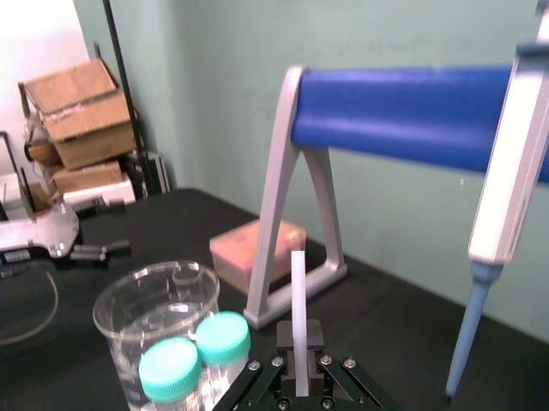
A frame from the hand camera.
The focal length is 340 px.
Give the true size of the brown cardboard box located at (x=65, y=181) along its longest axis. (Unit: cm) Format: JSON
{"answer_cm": 30.7}
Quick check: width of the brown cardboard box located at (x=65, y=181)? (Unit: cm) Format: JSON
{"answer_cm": 10.1}
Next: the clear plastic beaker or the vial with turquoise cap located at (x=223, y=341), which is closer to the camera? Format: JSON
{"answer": "vial with turquoise cap"}
